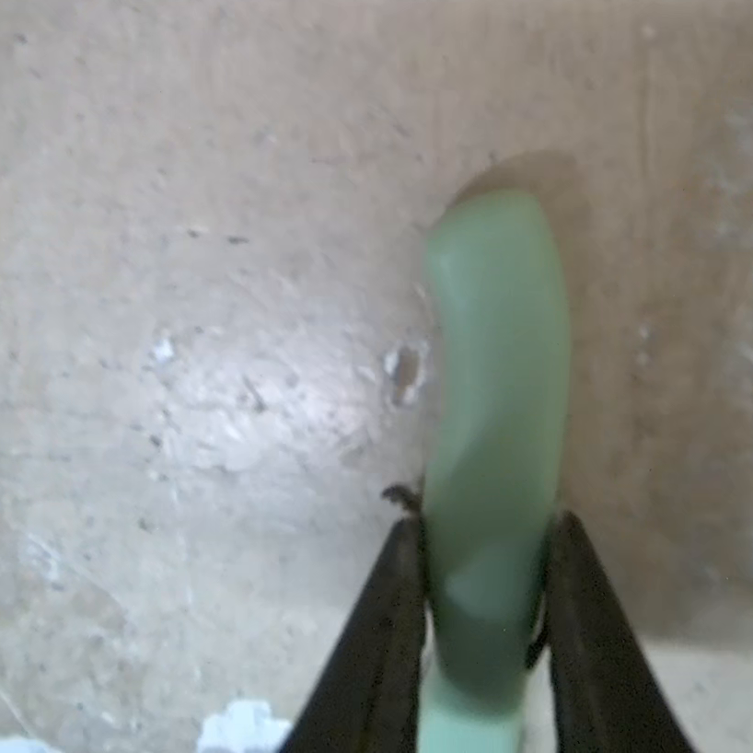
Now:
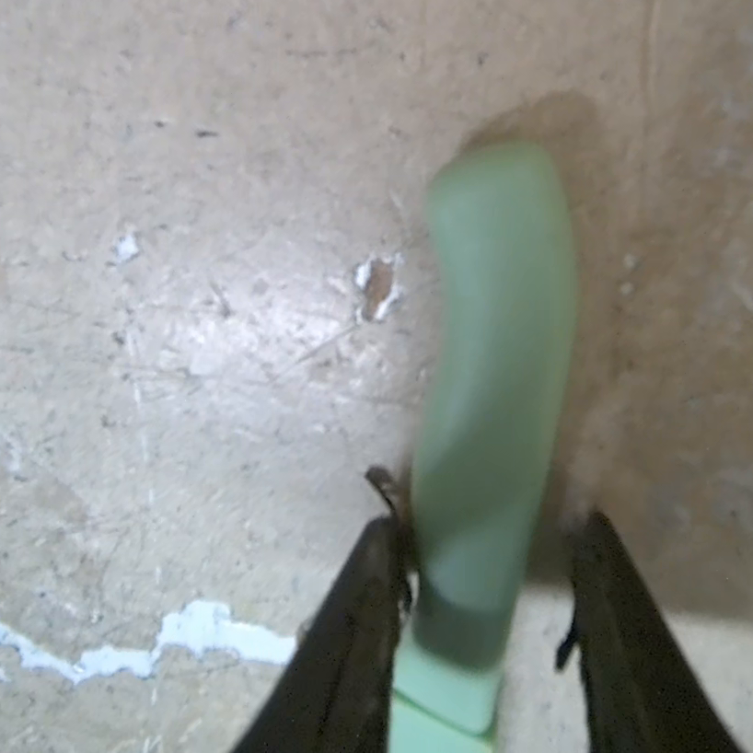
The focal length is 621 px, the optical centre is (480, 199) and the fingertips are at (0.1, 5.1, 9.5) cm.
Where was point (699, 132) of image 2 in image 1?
[699, 208]
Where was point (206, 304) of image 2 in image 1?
[241, 401]
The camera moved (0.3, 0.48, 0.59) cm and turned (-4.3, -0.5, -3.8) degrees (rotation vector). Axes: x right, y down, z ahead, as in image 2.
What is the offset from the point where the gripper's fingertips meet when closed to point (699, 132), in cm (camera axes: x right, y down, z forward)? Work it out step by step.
Same point in image 1: (699, 208)
Lens distortion: small, but non-square pixels can throw off triangulation
Depth ~ 7.9 cm
Right of the camera = (x - centre x) * depth / focal length = (699 - 480) * 7.9 / 621 = 2.8 cm
Down from the camera = (y - centre y) * depth / focal length = (132 - 199) * 7.9 / 621 = -0.9 cm
Offset = (right, down, depth) - fingertips = (2.8, -0.9, 7.9) - (0.1, 5.1, 9.5) = (2.7, -6.0, -1.6) cm
Would the fingertips close on that exact spot? no
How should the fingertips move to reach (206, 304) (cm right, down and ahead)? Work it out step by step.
Same point in image 1: (241, 401)
Lens distortion: small
With the camera's turn undone = (241, 401) rotated by (4.3, 0.5, 3.8) degrees = (241, 334)
Disparity in x = 241 - 206 = 35 px
Pixels from centre = 241 - 480 = -239 px
Depth = (focal length * move right - pixels from centre * move ahead) / disparity = (621 * 0.3 - (-239) * 0.59) / 35 = (186.3 - (-141.01)) / 35 = 327.31 / 35 = 9.4 cm
Right of the camera = (x - centre x) * depth / focal length = (206 - 480) * 9.4 / 621 = -4.1 cm
Down from the camera = (y - centre y) * depth / focal length = (304 - 199) * 9.4 / 621 = 1.6 cm
Offset = (right, down, depth) - fingertips = (-4.1, 1.6, 9.4) - (0.1, 5.1, 9.5) = (-4.2, -3.5, -0.1) cm
Would the fingertips close on that exact spot? no
